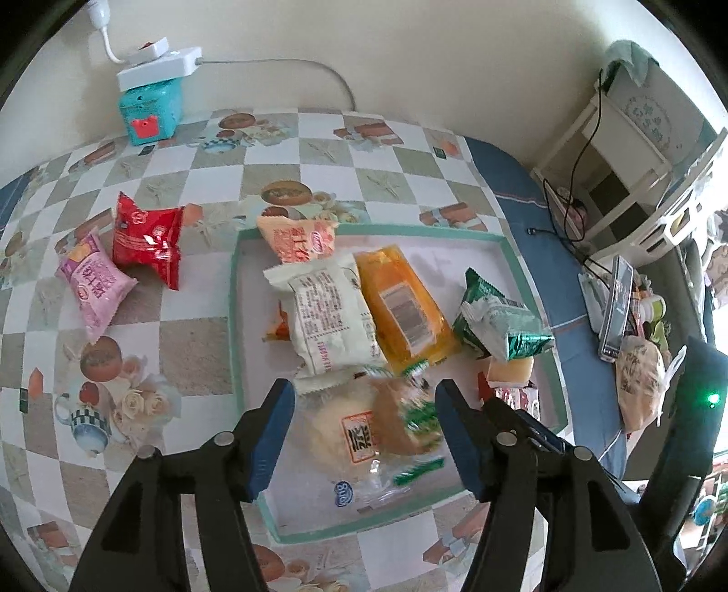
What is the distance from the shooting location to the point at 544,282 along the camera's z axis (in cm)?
33.7

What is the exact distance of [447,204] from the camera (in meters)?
0.328

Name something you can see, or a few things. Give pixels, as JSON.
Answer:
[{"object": "teal-rimmed tray", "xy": [234, 318]}]

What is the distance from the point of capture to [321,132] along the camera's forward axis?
0.325m

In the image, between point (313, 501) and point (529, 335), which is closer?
point (313, 501)

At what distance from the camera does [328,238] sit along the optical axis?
210mm

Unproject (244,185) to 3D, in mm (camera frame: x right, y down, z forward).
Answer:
(-127, -136, 258)

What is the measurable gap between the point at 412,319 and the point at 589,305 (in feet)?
1.253

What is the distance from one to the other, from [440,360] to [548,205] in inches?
17.29

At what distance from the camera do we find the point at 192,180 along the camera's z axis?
0.798ft

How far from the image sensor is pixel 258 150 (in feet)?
0.934

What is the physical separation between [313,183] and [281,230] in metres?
0.117

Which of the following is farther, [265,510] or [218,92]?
[218,92]

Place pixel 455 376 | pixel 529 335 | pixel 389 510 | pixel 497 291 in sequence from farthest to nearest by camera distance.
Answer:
pixel 497 291 > pixel 455 376 > pixel 529 335 > pixel 389 510

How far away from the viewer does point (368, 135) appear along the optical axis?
0.347m

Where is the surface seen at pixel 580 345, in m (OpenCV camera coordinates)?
(0.320, 0.048, 0.318)

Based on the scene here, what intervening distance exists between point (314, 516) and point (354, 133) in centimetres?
44.4

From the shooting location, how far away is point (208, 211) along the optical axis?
0.235 metres
